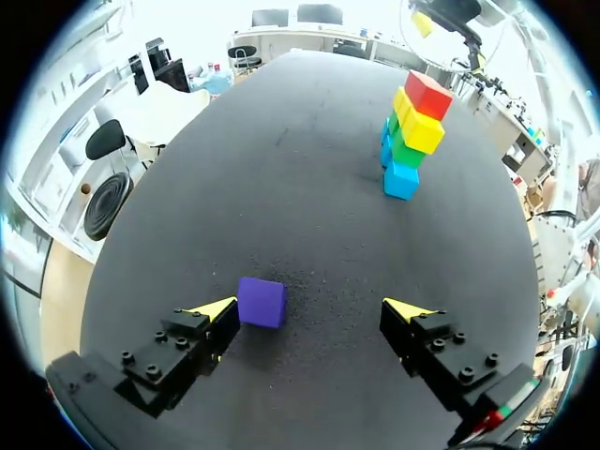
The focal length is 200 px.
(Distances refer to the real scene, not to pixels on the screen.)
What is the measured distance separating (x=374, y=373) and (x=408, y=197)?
0.18m

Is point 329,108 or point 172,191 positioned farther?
point 329,108

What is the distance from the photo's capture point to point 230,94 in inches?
12.24

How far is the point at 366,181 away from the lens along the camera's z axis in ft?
0.70

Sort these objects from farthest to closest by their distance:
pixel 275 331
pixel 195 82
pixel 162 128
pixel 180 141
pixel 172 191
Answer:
1. pixel 195 82
2. pixel 162 128
3. pixel 180 141
4. pixel 172 191
5. pixel 275 331

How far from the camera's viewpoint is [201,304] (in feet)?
0.47

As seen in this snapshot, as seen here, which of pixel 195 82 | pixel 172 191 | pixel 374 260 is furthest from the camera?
pixel 195 82

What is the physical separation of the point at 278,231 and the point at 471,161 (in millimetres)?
371

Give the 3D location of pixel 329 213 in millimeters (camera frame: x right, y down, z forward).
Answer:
(20, -15, 190)

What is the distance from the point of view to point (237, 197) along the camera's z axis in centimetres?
19.3

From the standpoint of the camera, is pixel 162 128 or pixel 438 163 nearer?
pixel 438 163

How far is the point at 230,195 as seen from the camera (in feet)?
0.64

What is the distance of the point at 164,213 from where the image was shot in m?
0.18

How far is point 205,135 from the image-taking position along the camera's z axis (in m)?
0.24

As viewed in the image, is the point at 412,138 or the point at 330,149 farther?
the point at 330,149

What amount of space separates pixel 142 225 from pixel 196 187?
8.4cm

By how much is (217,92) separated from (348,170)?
6.633 ft

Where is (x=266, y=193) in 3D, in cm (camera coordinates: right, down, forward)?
(-4.4, -3.6, 19.6)

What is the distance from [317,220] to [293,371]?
0.14 metres

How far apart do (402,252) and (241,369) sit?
177 millimetres

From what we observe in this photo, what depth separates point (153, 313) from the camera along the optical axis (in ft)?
0.43

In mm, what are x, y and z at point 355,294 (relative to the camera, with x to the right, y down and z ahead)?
(39, 55, 155)

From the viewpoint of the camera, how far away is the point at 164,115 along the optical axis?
0.86m
